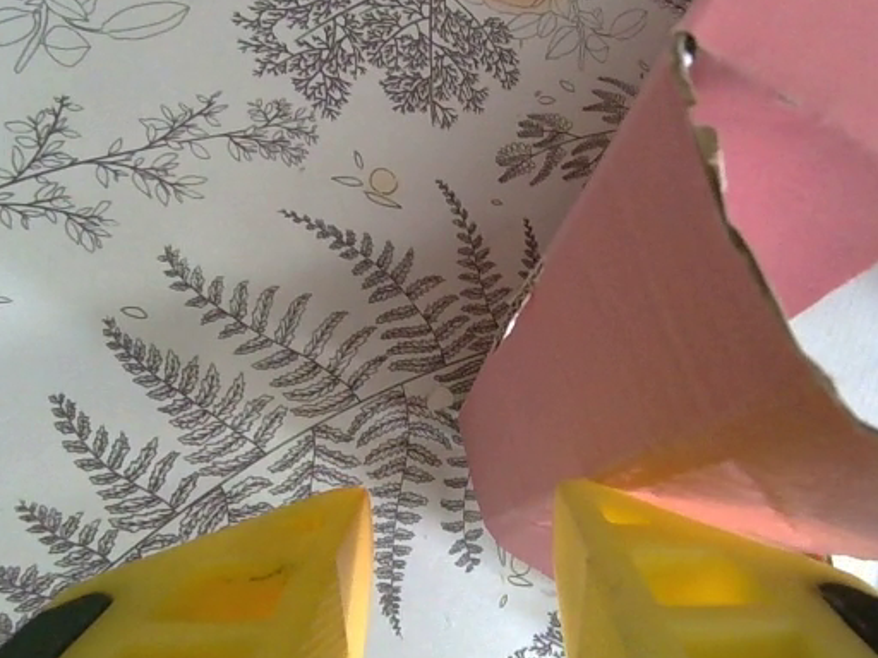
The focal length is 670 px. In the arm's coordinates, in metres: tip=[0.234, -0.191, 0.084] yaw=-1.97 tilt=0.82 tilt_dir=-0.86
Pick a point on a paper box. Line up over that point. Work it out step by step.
Paper box: pixel (703, 307)
Spot straight below the gripper: (332, 494)
Offset right in the image ≈ 0.003 m
Offset up in the image ≈ 0.022 m
Image right, in the arm's axes = (cos(yaw), sin(yaw)) = (cos(-1.97), sin(-1.97)) = (-0.389, -0.921)
Image up, in the arm's axes = (-sin(yaw), cos(yaw)) = (0.921, -0.389)
Move = offset right · image right + offset up · image up = 0.003 · (-0.389, -0.921) + 0.022 · (0.921, -0.389) = (0.019, -0.011) m
Target = tip + move = (0.234, -0.191) + (0.019, -0.011) = (0.253, -0.202) m
Distance to move = √(0.019² + (-0.011)²) = 0.022 m
Lined up before moving (within 0.02 m)? 0.022 ≥ 0.02, so no
